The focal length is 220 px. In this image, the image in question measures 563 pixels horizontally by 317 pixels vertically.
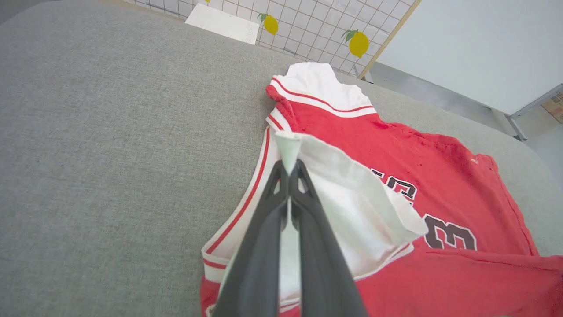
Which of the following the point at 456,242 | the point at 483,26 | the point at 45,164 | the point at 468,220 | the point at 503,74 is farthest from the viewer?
the point at 503,74

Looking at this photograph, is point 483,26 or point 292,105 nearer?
point 292,105

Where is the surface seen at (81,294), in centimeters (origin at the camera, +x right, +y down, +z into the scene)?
(-13.3, 9.1, 13.6)

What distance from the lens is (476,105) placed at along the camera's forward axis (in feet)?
4.260

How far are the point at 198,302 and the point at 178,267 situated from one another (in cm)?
2.9

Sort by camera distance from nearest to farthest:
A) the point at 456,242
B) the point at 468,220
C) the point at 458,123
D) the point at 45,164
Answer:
the point at 45,164, the point at 456,242, the point at 468,220, the point at 458,123

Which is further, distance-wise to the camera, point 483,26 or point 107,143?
point 483,26

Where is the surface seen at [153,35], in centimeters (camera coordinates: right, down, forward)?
(-16.9, -16.4, 27.1)

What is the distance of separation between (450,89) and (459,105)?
0.430ft

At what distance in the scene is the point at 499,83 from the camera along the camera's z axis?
44.06 inches

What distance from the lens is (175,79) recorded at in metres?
0.239

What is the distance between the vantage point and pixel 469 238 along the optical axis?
255 millimetres

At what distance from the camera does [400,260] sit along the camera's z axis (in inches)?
8.29

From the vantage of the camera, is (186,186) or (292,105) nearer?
(186,186)

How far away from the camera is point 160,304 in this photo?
0.147 meters

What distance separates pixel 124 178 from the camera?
6.89 inches

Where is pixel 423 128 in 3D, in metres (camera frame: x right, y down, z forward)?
(0.236, -0.050, 0.352)

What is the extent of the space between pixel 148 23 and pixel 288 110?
241mm

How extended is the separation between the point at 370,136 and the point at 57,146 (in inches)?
12.90

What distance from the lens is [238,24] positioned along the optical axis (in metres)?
0.711

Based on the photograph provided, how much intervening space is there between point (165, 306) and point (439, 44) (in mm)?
1316

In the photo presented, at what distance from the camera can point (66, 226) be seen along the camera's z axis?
0.149 m

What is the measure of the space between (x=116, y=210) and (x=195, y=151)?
77mm
